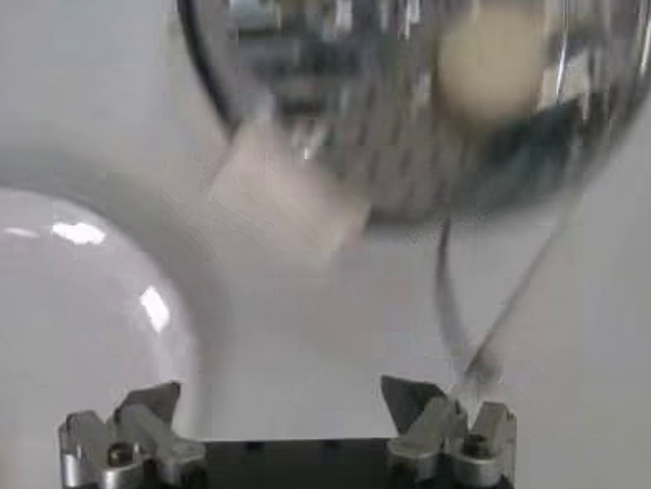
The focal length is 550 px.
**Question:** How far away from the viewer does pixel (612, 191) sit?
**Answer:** 64 cm

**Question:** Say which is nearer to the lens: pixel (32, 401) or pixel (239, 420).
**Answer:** Pixel (32, 401)

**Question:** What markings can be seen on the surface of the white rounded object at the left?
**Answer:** It has bright white patches of reflected light on its glossy surface.

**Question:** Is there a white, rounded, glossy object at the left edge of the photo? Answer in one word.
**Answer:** Yes

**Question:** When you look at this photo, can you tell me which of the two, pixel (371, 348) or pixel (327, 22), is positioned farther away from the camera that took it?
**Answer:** Pixel (371, 348)

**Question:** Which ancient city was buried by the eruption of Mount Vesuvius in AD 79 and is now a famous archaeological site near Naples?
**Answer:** The city was Pompeii.

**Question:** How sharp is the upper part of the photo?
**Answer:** The upper part is noticeably blurred, with smeared details.

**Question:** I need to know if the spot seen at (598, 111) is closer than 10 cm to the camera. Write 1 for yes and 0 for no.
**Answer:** 0

